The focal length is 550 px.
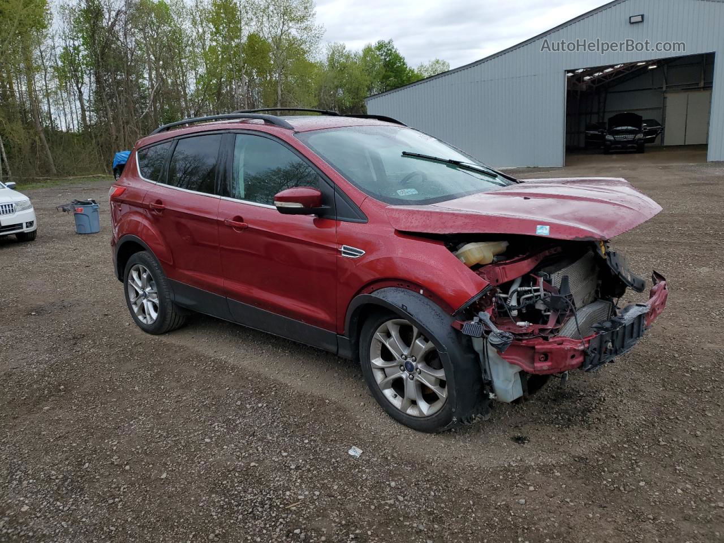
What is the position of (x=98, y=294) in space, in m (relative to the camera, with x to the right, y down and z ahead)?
(-3.21, 0.29, 6.74)

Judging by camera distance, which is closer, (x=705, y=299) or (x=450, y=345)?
(x=450, y=345)

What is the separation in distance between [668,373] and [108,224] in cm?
1210

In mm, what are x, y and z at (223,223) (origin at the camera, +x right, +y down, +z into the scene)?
(-1035, -356, 4129)

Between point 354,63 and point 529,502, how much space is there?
247 ft

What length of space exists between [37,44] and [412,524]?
3251cm

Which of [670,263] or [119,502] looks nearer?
[119,502]

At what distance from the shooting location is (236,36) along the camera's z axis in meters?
42.8

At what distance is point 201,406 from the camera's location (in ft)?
12.4

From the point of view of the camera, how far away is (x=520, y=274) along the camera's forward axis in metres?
2.96

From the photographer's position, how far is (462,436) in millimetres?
3242

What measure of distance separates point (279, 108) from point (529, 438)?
3.50 metres

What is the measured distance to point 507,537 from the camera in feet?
8.00

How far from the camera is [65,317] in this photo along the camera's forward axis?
5.90m

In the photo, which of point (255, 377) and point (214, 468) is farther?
point (255, 377)

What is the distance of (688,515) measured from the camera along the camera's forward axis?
2.49 metres

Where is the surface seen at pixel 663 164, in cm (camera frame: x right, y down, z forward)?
(1102, -389, 2022)

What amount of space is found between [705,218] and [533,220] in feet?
27.1

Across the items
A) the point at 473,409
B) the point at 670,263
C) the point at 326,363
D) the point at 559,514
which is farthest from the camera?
the point at 670,263

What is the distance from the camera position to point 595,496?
8.75 ft

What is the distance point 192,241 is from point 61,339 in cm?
189

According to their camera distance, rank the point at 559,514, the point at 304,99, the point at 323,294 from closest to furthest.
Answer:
the point at 559,514
the point at 323,294
the point at 304,99

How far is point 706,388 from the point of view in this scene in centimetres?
363
